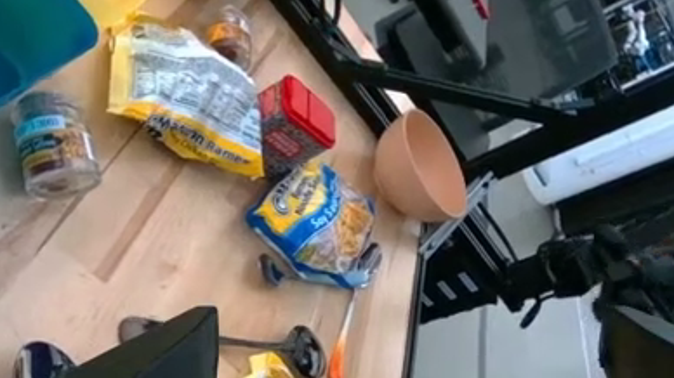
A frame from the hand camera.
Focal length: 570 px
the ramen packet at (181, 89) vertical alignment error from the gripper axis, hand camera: Up: 1.3 centimetres
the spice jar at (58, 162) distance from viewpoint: 32.1 centimetres
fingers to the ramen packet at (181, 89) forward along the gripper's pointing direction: 32.5 centimetres
